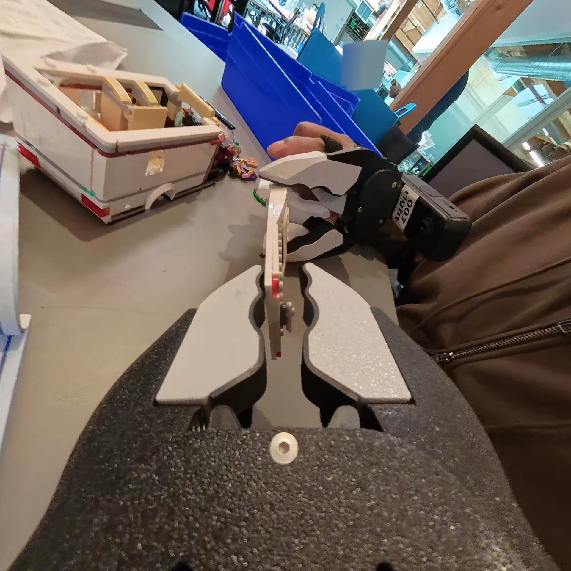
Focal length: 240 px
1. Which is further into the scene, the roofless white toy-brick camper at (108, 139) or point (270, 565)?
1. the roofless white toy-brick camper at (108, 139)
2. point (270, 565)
1
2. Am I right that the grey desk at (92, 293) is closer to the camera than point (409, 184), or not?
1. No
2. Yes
2
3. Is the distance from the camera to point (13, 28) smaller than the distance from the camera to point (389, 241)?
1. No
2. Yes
2
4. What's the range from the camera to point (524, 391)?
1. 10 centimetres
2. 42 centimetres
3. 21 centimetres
3
